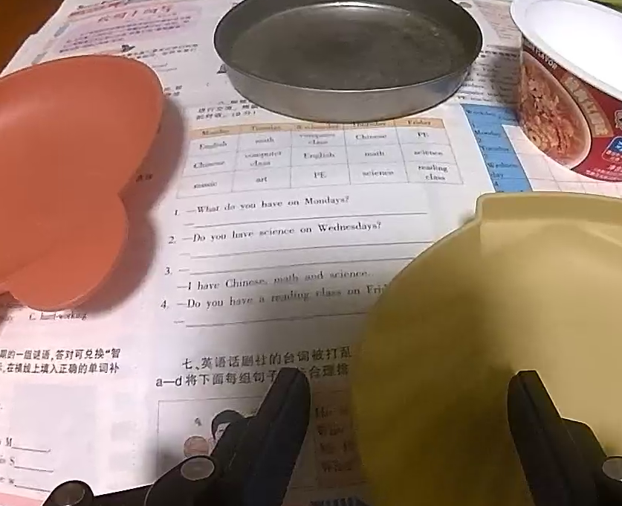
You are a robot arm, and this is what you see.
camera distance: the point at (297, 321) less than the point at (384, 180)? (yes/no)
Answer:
Yes.
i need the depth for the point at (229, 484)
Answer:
Maybe 7.6 cm.
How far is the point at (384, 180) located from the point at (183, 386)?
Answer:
Approximately 10.4 cm.
